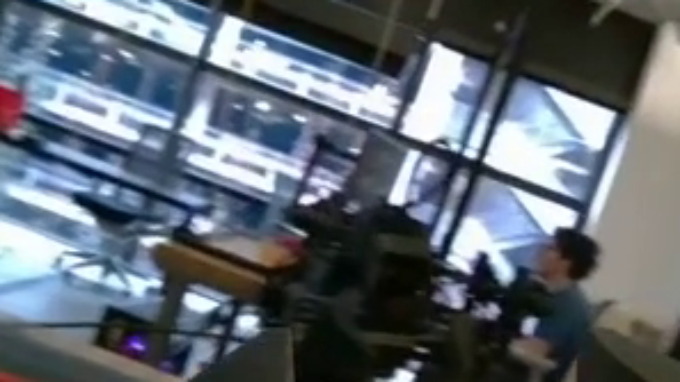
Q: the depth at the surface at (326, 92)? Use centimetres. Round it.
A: 478 centimetres.
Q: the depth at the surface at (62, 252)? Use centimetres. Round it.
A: 476 centimetres.
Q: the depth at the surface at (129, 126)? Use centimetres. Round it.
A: 483 centimetres.
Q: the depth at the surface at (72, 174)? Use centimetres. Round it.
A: 484 centimetres.
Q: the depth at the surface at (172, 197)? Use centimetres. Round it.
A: 477 centimetres.
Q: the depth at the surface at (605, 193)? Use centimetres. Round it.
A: 432 centimetres.
